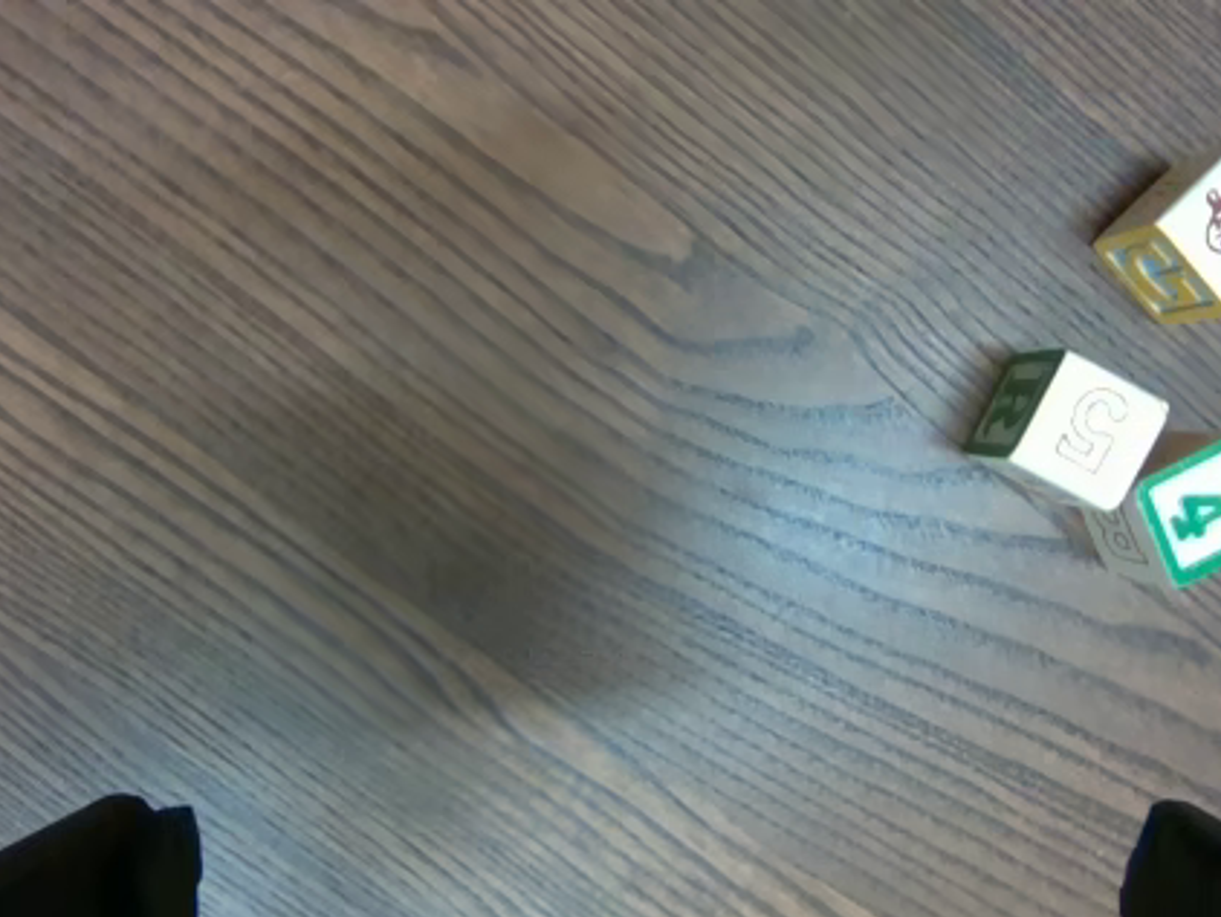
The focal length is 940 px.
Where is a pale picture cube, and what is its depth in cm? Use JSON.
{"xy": [1069, 429], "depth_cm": 22.5}
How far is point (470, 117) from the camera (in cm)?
23.9
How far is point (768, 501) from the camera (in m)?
0.254
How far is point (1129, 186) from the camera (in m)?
0.250
